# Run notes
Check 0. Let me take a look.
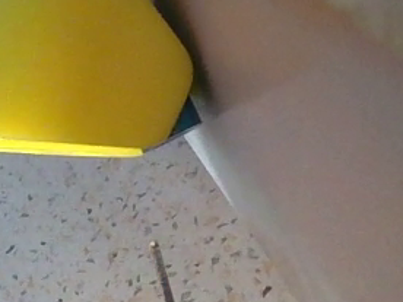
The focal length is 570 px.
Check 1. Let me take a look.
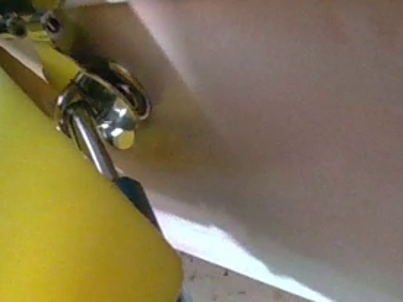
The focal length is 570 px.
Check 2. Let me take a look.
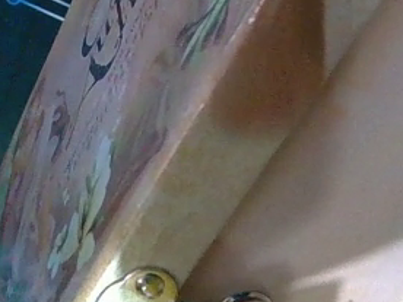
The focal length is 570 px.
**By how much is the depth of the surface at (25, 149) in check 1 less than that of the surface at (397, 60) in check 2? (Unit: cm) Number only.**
2.3

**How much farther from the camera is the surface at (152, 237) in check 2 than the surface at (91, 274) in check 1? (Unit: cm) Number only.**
2.3

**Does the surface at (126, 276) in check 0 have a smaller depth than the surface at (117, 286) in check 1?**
no

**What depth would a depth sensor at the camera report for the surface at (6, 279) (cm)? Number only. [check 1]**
6.3

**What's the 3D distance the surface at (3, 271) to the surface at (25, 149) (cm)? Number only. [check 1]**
1.4

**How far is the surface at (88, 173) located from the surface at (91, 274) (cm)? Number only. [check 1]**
1.3

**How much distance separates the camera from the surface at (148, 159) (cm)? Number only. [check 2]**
9.1

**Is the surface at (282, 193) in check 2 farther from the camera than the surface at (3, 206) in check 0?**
no

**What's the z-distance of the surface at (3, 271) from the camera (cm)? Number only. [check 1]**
6.3

